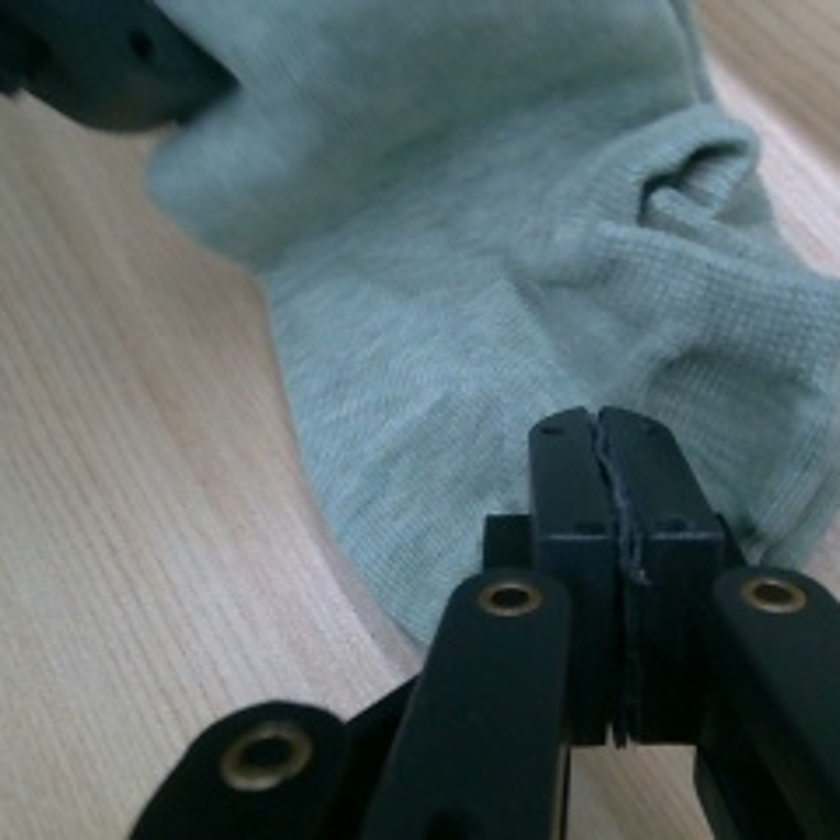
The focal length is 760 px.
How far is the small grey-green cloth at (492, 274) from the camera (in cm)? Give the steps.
Real span: about 7.4 cm
Endpoints: (286, 384), (750, 137)
Span in the image = sqrt((750 - 286)^2 + (384 - 137)^2) = 526 px
Distance from the camera = focal length * real span / span in the image = 760 * 7.4 / 526 = 10.7 cm
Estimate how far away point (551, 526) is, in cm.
7.0
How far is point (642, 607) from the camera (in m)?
0.07
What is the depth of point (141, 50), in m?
0.08
